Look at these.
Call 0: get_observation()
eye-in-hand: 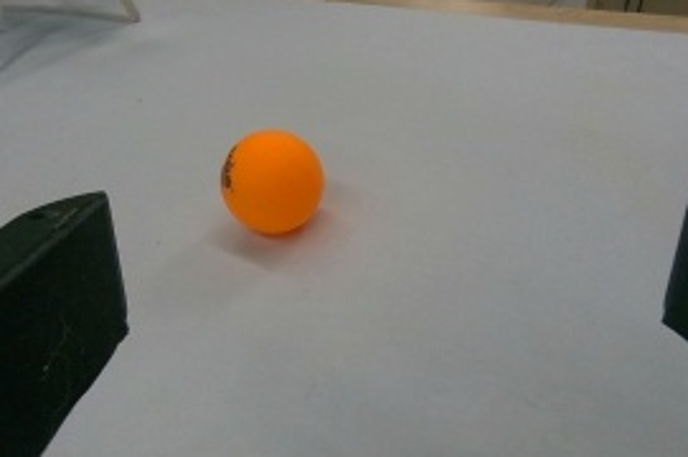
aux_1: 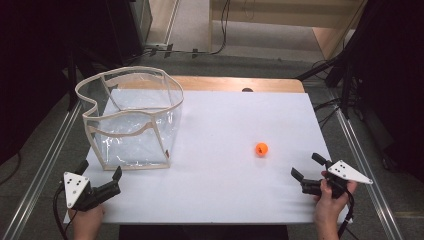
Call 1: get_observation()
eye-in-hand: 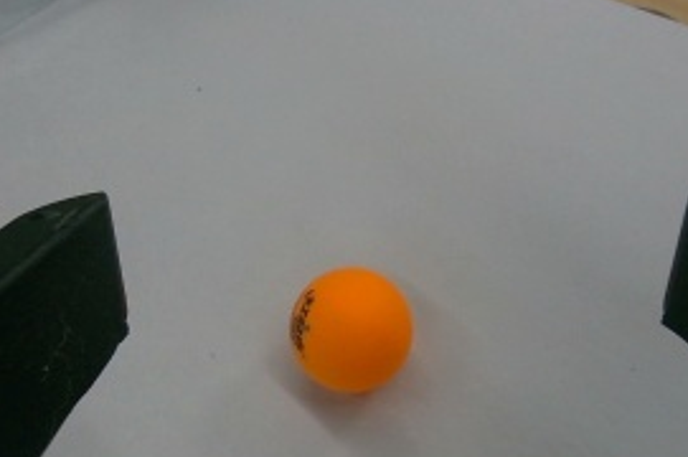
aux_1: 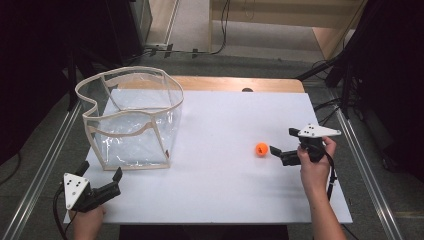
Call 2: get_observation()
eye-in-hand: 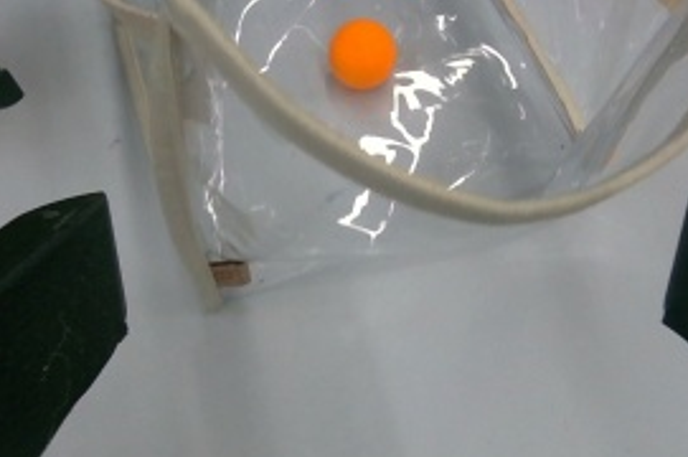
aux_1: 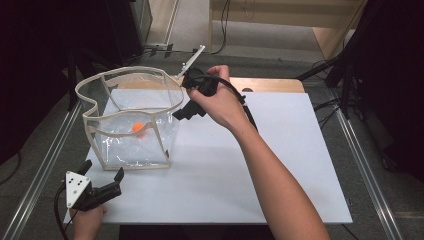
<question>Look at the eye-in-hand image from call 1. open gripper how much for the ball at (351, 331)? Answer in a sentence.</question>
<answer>In reality, the ball at (351, 331) is 3.8 cm wide.</answer>
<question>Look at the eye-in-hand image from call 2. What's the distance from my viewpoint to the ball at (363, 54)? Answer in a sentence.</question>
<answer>In camera coordinates, the ball at (363, 54) has a depth of 32.3 cm.</answer>
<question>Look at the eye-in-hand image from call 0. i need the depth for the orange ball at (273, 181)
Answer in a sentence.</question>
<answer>Along the camera's viewing axis, the orange ball at (273, 181) is 20.3 cm out.</answer>
